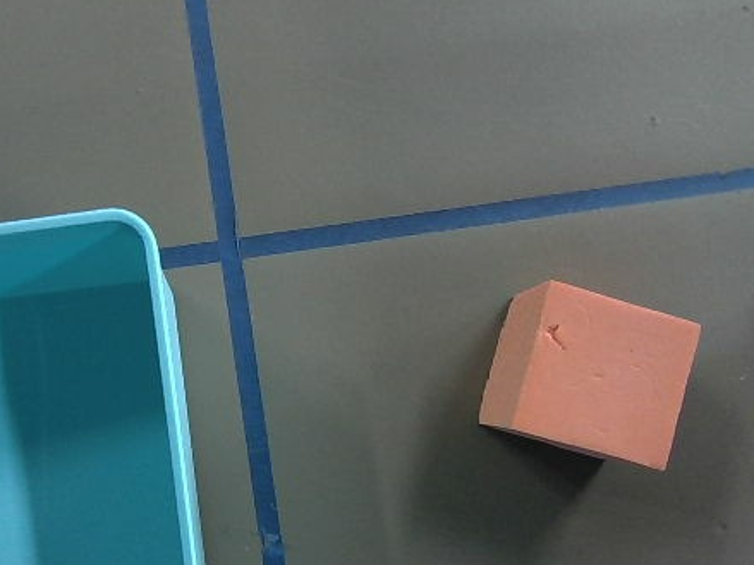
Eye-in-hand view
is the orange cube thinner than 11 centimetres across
yes
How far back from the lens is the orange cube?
roughly 31.4 centimetres
